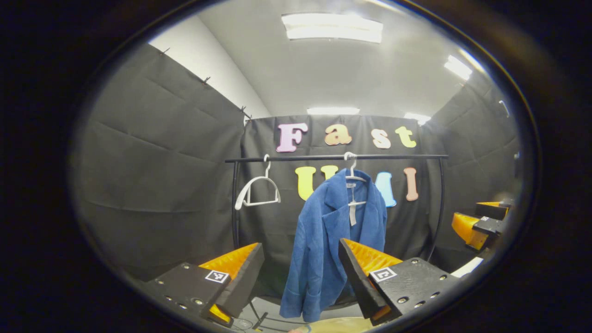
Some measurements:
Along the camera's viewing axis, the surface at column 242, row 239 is one hundred two centimetres out.
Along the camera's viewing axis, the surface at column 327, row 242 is thirty-seven centimetres out.
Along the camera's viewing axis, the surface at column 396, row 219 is eighty-six centimetres out.
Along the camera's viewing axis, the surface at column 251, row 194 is one hundred fourteen centimetres out.
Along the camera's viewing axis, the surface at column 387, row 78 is one hundred fifty-nine centimetres out.
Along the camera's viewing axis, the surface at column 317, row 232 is thirty-five centimetres out.
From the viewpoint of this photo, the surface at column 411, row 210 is eighty-six centimetres away.
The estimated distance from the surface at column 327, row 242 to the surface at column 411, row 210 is ninety-seven centimetres.
